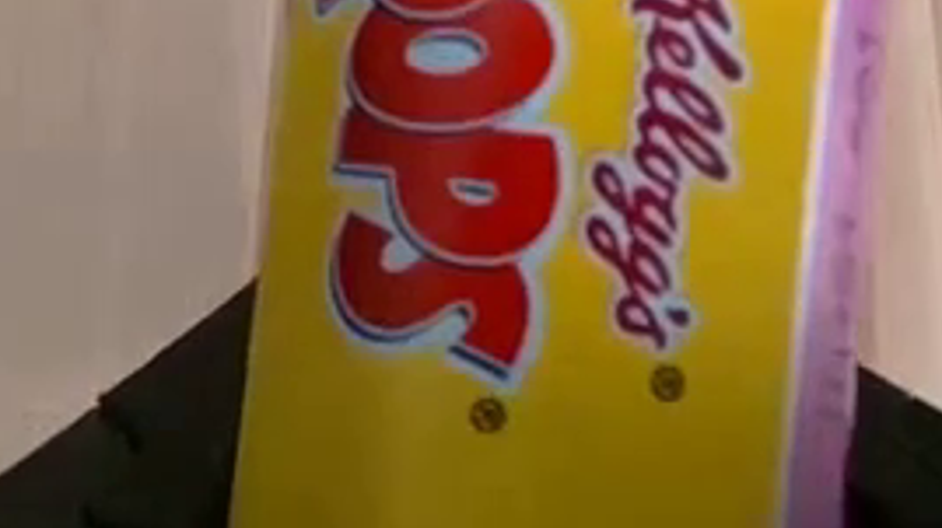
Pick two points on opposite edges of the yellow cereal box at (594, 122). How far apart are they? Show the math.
True span ≈ 3.6 cm
Opposite edges: (274, 90), (866, 150)
Span in pixels = √((866 − 274)² + (150 − 90)²) = 595 px
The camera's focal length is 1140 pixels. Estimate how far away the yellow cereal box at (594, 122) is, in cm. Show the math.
Depth = focal length × true span ÷ span in pixels = 1140 × 3.6 ÷ 595 = 6.9 cm
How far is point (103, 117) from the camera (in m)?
0.222
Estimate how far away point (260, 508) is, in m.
0.068
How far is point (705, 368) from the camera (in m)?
0.064
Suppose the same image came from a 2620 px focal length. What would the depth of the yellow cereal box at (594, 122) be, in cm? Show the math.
Depth = focal length × true span ÷ span in pixels = 2620 × 3.6 ÷ 595 = 15.9 cm
